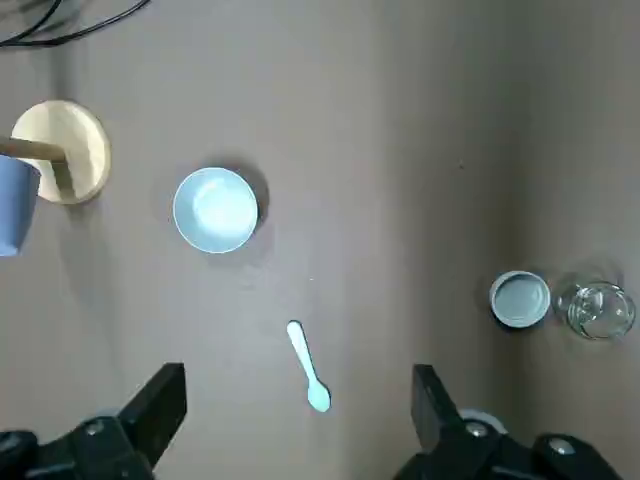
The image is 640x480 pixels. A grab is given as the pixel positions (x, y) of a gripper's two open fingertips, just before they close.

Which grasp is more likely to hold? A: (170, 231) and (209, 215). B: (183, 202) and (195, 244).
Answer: A

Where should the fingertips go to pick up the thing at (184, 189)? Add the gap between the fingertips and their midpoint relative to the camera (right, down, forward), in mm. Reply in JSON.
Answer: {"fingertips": [[223, 230], [229, 256]], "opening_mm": 40, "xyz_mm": [-144, -2, 586]}

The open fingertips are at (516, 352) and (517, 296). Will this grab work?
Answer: No

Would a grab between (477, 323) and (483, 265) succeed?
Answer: No

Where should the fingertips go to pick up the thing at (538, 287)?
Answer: [[498, 321], [532, 271]]

